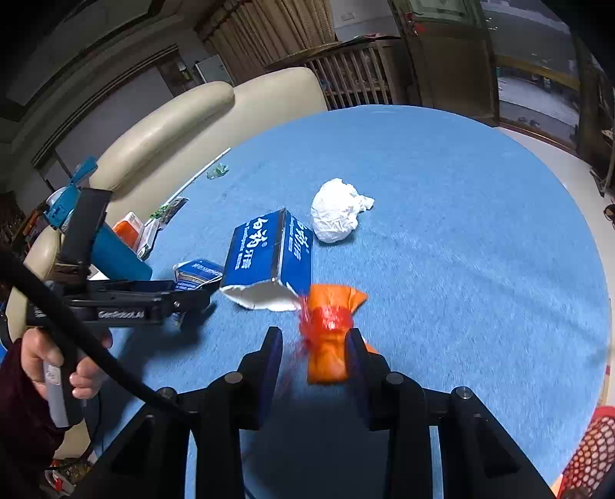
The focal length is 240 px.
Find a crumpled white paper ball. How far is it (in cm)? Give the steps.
Location: (338, 214)
Edges: (313, 198), (356, 226)
Span in the image = sqrt((356 - 313)^2 + (226 - 198)^2) = 51 px
Actual span: about 4.7 cm
Depth = focal length * actual span / span in the image = 240 * 4.7 / 51 = 22.1 cm
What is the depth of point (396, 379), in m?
0.072
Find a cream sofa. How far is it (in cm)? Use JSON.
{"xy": [184, 127], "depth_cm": 55.0}
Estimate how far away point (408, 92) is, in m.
1.461
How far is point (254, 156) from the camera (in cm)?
48.7
